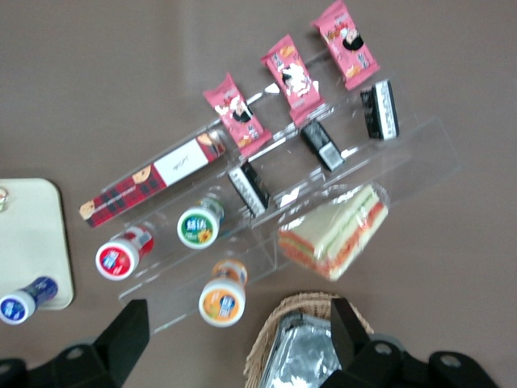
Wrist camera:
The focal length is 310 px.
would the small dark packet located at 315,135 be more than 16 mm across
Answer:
yes
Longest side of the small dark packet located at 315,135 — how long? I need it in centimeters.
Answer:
That's around 7.1 cm.
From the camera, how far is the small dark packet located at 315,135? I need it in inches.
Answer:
Depth: 16.5 in.
